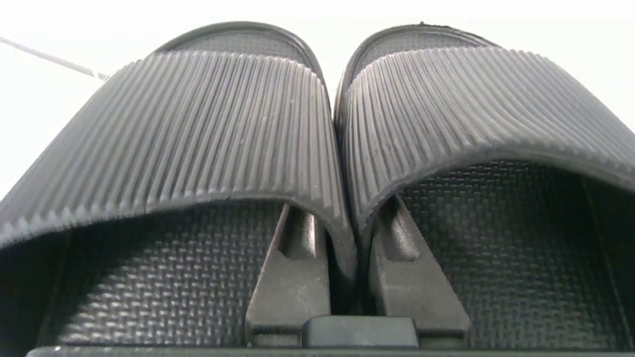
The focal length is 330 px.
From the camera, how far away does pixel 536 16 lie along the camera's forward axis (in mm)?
319

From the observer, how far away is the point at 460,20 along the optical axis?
320 mm
